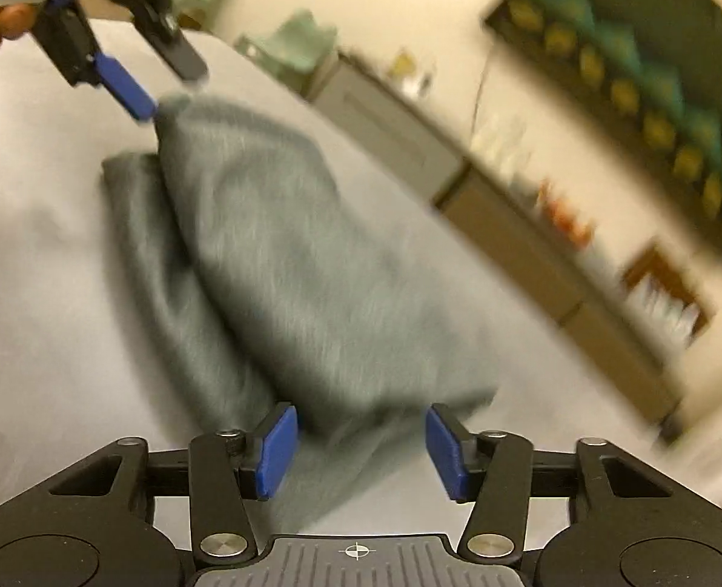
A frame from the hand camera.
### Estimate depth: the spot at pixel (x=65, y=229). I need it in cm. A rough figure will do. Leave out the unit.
28

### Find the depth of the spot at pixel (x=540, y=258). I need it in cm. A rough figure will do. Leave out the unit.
149

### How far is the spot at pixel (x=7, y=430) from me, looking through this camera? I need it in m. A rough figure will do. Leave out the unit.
0.17

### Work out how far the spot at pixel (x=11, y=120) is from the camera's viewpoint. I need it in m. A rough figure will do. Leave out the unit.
0.31

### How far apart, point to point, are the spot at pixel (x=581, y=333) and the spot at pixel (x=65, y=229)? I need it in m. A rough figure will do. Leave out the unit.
1.60

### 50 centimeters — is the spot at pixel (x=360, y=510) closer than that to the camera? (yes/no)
Yes.

